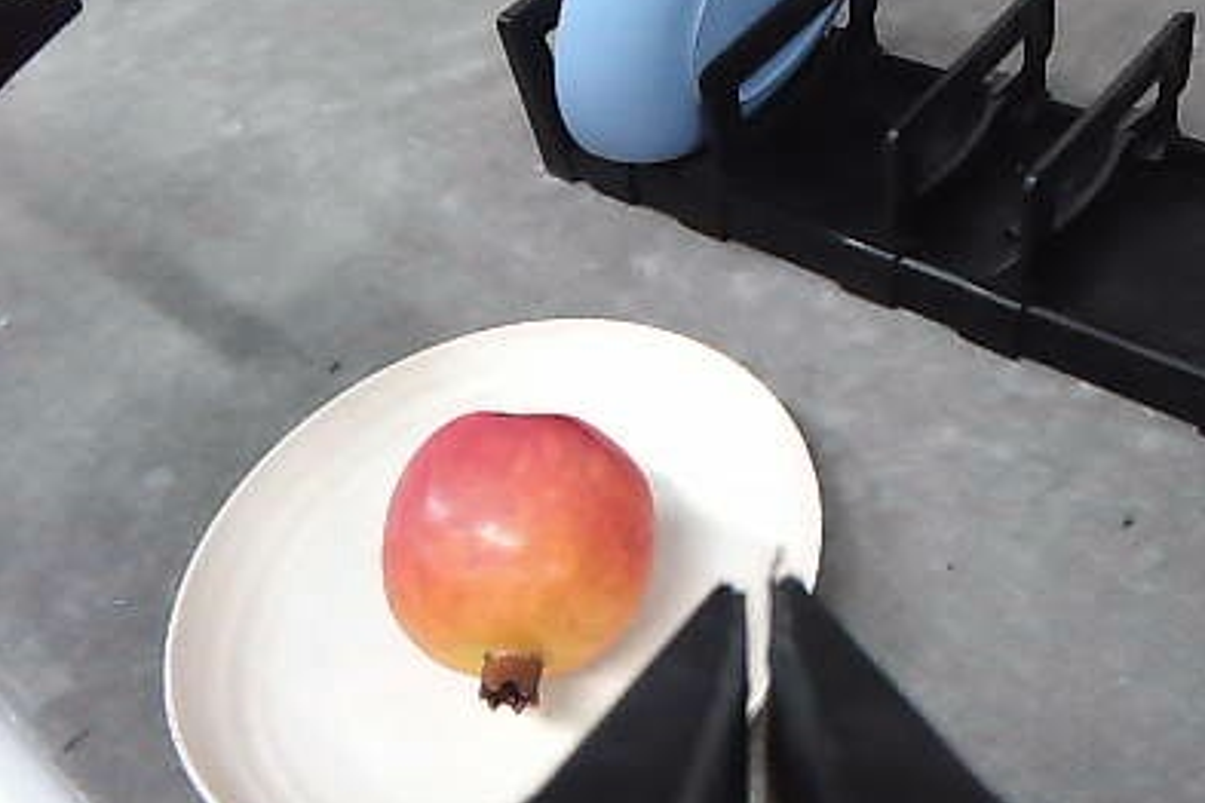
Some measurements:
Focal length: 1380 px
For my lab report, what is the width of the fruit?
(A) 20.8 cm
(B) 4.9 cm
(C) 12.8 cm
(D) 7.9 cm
D
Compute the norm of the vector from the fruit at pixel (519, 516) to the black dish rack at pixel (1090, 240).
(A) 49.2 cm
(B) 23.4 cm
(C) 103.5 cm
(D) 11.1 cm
B
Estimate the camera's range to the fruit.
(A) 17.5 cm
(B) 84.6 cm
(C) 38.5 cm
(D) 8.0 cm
C
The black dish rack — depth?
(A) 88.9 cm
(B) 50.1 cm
B
